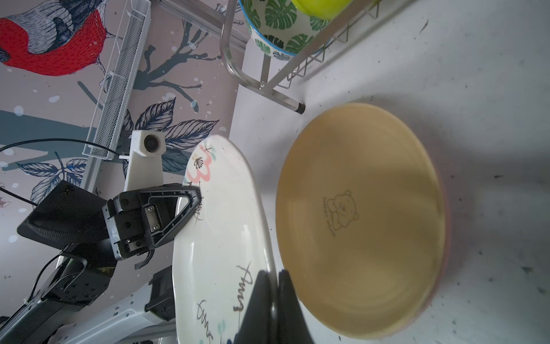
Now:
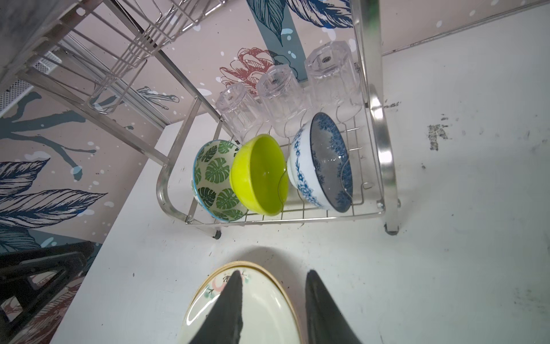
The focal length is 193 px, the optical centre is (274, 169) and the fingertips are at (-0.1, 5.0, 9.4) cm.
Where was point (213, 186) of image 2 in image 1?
[278, 34]
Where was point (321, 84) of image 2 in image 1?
out of view
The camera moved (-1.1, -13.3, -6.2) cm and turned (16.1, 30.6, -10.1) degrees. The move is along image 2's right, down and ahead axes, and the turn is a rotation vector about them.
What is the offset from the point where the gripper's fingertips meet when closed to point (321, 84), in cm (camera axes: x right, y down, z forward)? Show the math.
Match in image 1: out of view, so can't triangulate
Estimated depth ≈ 28.4 cm
Right of the camera ≈ 7.0 cm
Down from the camera ≈ -11.7 cm
Offset = (right, down, depth) − fingertips = (7.0, -11.7, 28.4) − (-0.1, 5.0, 9.4) = (7.1, -16.7, 19.0) cm
Between the fingers? no
